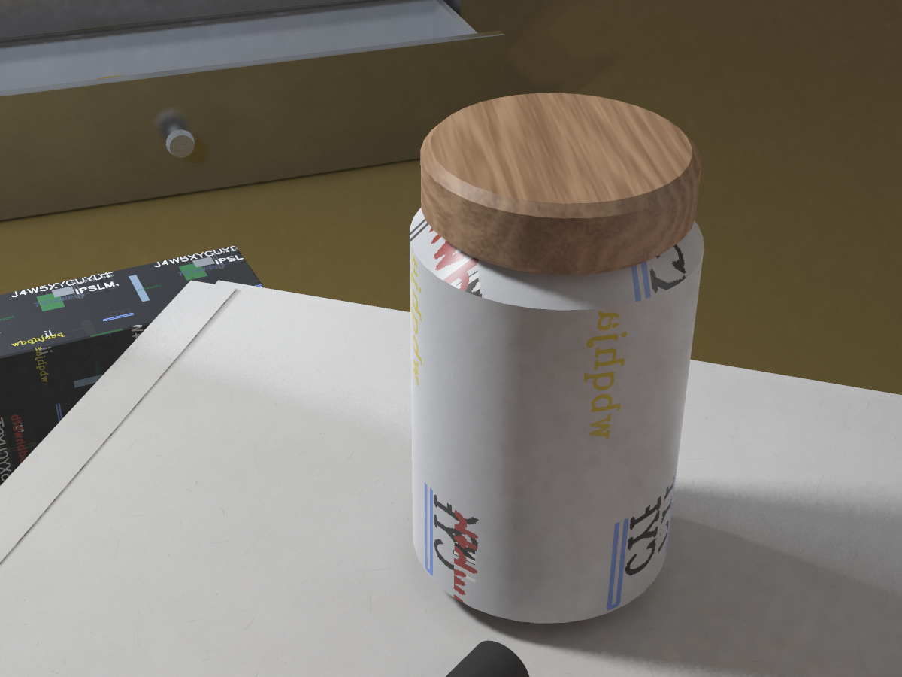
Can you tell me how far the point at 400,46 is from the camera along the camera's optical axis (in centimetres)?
137.6

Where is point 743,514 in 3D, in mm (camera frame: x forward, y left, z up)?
(337, -73, -44)

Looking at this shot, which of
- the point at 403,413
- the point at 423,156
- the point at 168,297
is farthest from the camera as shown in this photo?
the point at 168,297

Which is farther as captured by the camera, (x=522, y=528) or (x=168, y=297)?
(x=168, y=297)

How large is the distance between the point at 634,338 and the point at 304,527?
0.363 feet

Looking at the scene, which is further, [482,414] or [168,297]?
[168,297]

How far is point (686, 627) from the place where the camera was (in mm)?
304

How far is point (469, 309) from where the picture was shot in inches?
10.22

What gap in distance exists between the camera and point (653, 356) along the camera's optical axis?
26.6 centimetres

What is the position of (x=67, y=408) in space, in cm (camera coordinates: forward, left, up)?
(66.3, 18.8, -3.4)

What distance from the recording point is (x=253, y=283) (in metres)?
0.692

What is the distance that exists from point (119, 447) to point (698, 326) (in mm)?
881

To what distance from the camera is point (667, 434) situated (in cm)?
28.4

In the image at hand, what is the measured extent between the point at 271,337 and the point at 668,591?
149mm

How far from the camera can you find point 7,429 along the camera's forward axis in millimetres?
655

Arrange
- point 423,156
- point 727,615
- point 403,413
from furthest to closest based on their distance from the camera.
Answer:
point 403,413
point 727,615
point 423,156

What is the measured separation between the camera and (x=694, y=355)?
114.5cm

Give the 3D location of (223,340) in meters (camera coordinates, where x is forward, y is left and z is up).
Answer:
(0.402, 0.067, -0.001)

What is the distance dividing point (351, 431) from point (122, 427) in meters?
0.062

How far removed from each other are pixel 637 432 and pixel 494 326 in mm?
40

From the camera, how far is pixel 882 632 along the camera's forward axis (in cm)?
30.3
